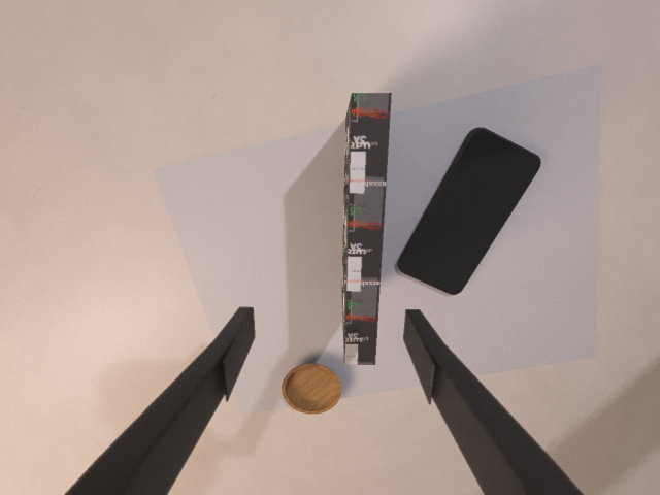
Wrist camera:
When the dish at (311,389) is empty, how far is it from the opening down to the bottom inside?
9 mm

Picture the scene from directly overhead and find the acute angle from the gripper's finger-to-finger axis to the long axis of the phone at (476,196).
66 deg

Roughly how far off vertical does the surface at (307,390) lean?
90 deg

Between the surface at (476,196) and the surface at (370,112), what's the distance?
165 mm

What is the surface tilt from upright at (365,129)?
90 deg

